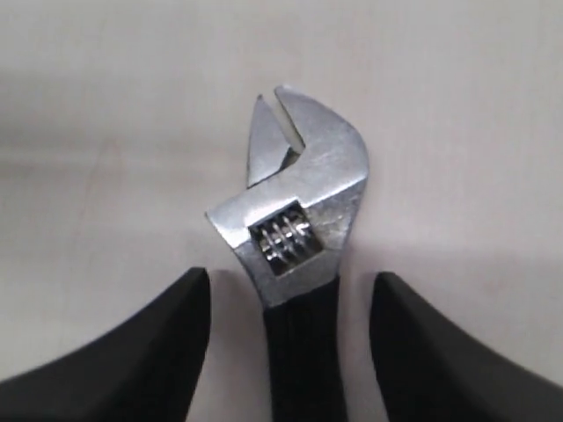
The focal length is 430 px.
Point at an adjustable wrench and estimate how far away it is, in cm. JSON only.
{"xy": [299, 229], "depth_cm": 12.4}
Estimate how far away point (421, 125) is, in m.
0.130
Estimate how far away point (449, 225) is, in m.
0.125
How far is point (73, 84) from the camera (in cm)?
14.0
